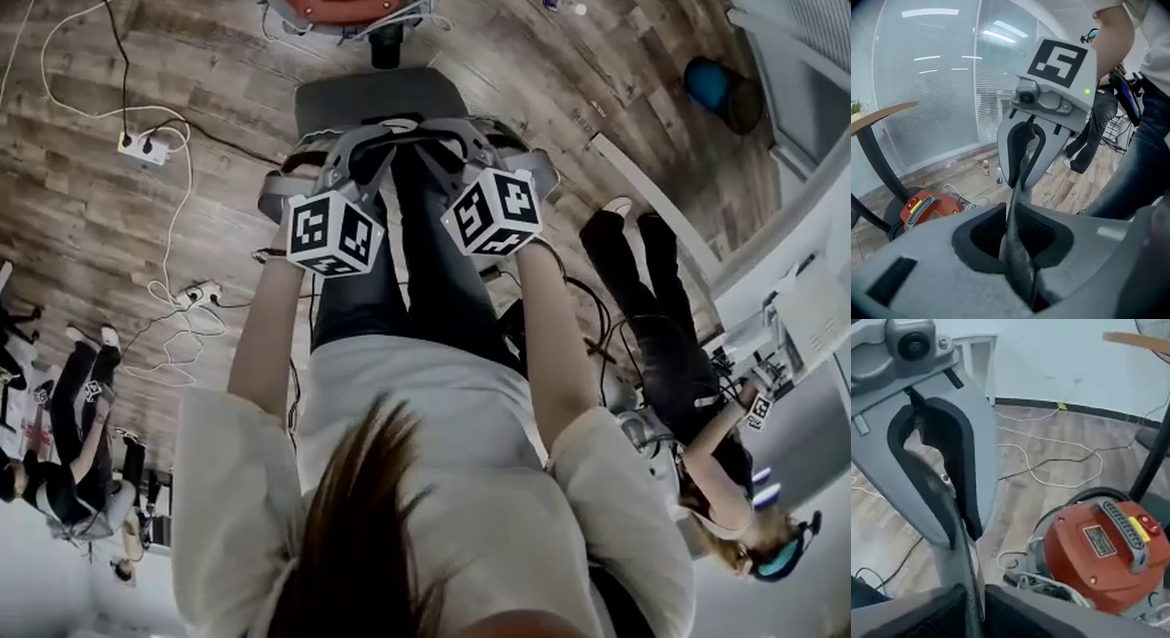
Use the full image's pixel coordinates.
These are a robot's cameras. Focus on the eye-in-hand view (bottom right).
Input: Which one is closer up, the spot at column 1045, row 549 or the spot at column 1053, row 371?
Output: the spot at column 1045, row 549
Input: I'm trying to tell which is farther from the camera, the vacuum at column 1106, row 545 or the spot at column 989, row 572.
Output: the spot at column 989, row 572
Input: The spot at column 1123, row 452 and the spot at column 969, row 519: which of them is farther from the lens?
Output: the spot at column 1123, row 452
